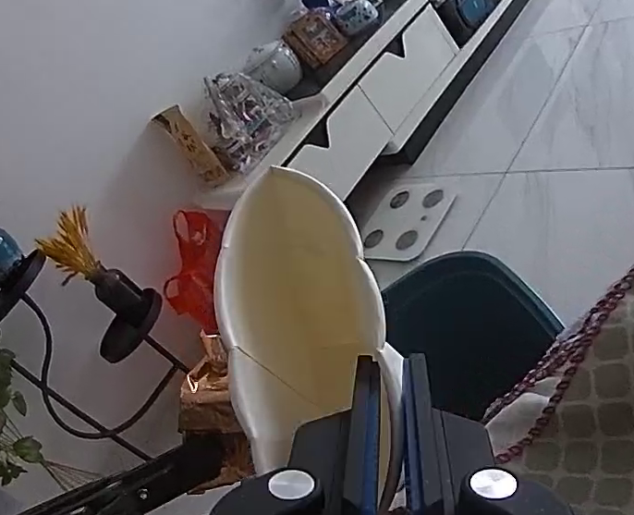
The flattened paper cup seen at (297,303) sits 13.1 centimetres from the camera.
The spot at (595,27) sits 171.9 centimetres from the camera.
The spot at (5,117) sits 141.9 centimetres from the camera.
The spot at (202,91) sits 175.9 centimetres from the camera.
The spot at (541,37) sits 191.1 centimetres from the camera.
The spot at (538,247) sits 122.5 centimetres from the camera.
